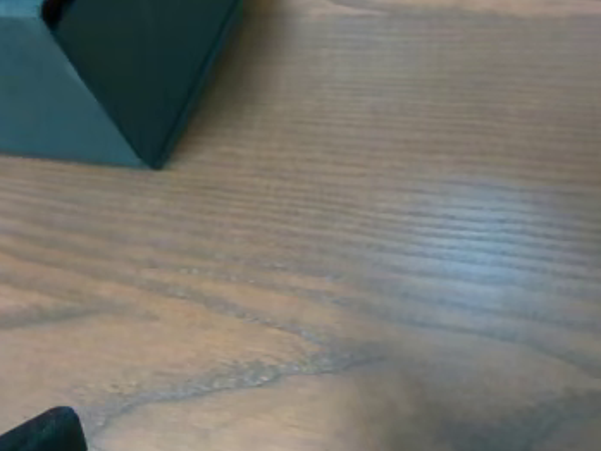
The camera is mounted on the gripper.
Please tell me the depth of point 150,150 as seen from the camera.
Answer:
The camera sees point 150,150 at a depth of 0.255m.
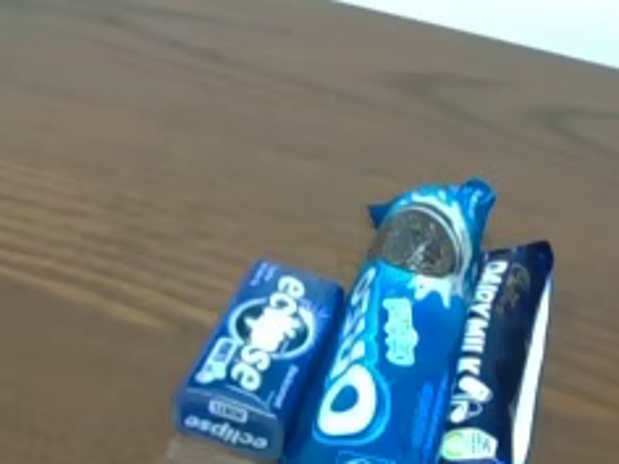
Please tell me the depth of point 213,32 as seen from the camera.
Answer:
The camera sees point 213,32 at a depth of 0.542m.
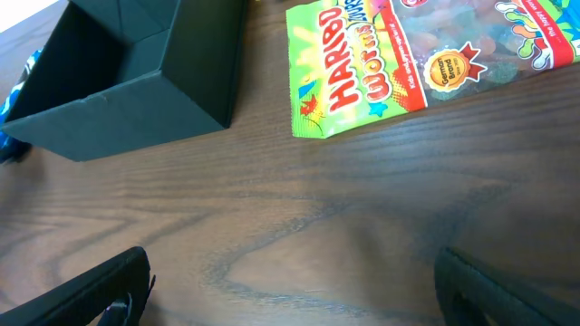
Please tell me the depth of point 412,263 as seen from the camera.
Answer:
The camera sees point 412,263 at a depth of 0.158m.
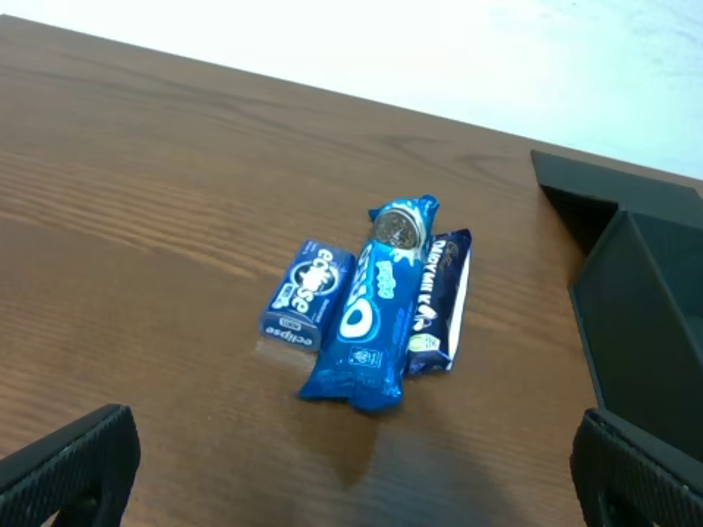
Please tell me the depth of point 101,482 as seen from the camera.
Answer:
The camera sees point 101,482 at a depth of 0.084m.
